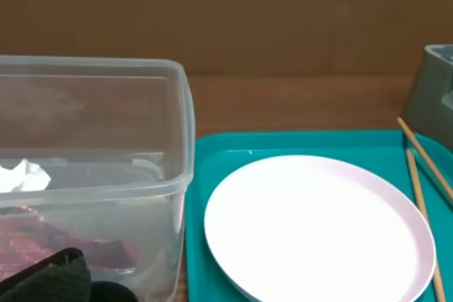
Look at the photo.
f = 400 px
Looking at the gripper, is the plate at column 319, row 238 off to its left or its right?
Easy: right.

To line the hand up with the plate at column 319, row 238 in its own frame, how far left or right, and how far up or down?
It's 0.031 m to the right and 0.157 m down.

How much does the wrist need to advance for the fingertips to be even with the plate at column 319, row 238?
0.190 m along the approach axis.

